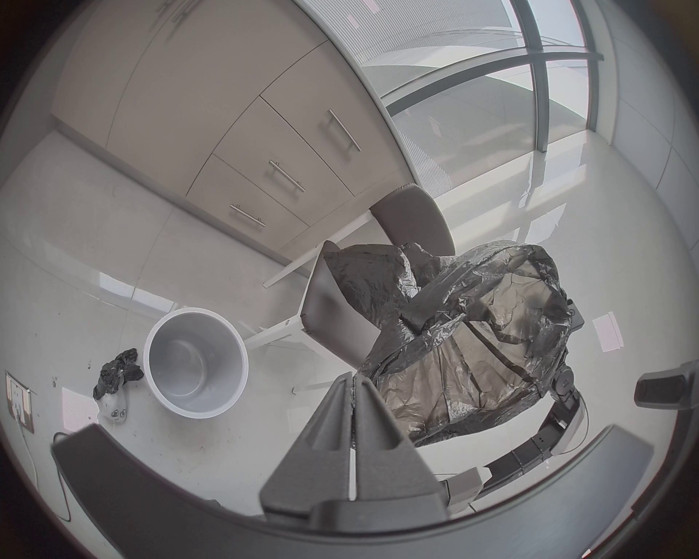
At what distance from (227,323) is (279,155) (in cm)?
49.3

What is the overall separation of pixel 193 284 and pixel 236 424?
507mm

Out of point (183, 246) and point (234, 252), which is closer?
point (183, 246)

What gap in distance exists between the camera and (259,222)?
0.67 meters

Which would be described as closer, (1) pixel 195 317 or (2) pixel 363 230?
(1) pixel 195 317

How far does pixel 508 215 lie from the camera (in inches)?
41.30

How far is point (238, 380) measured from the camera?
1.213 feet

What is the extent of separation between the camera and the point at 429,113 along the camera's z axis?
2.423 ft

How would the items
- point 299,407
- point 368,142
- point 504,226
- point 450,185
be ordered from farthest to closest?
point 450,185 > point 504,226 > point 299,407 > point 368,142

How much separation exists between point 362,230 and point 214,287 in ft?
2.15

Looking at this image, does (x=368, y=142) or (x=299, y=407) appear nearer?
(x=368, y=142)

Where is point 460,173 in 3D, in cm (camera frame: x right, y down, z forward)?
(77.9, -74.6, 109.2)

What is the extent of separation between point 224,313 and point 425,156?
51.54 inches

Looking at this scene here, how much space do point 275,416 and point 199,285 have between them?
1.872 ft

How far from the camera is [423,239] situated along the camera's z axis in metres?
0.63

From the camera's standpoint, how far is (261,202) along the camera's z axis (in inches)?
24.09

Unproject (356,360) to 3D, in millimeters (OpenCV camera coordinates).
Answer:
(18, 201, 449)

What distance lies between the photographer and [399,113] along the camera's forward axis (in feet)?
2.41

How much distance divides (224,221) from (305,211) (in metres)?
0.33

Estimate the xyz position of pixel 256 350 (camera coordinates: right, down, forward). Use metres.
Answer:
(-0.371, 0.282, 0.683)

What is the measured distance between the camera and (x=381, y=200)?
0.56 metres

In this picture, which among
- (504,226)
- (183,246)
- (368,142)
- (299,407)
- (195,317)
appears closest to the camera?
(195,317)

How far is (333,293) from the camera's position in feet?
1.58
